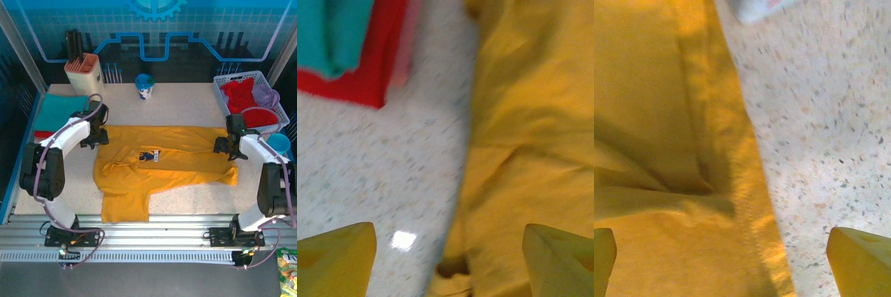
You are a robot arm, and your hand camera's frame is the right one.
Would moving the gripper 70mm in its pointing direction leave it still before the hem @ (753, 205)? No
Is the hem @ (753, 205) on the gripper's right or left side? Right
